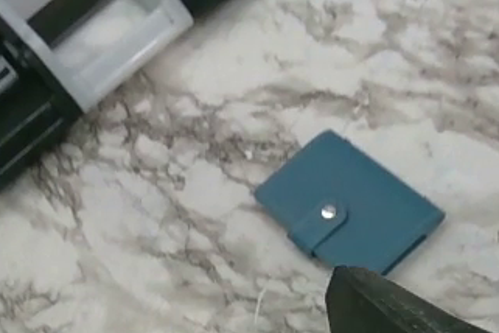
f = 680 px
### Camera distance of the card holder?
445 millimetres

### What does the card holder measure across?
104 millimetres

